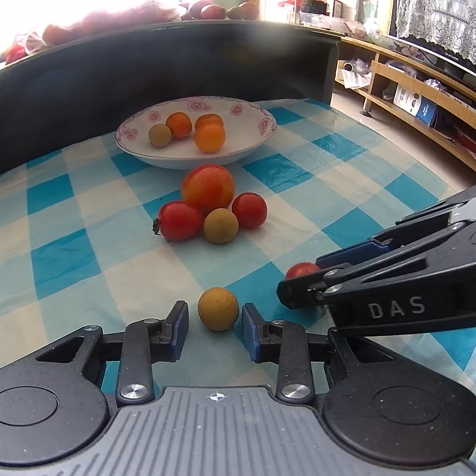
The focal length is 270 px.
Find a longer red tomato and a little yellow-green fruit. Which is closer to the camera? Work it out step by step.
Longer red tomato: at (179, 220), depth ≈ 20.2 cm
Little yellow-green fruit: at (218, 308), depth ≈ 15.3 cm
Depths: 15.3 < 20.2
Closer: little yellow-green fruit
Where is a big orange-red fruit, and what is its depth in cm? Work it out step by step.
Position in the image: (208, 187)
Opposite edges: (188, 173), (230, 201)
Apparent size = √((230 − 188)² + (201 − 173)²) = 50 px
Real size ≈ 4.1 cm
Distance = focal length × real size ÷ apparent size = 270 × 4.1 ÷ 50 = 22.1 cm
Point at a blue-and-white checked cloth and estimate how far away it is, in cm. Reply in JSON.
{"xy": [55, 250], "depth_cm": 20.4}
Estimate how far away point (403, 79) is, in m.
0.827
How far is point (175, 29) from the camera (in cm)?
26.4
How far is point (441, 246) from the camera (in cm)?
7.0
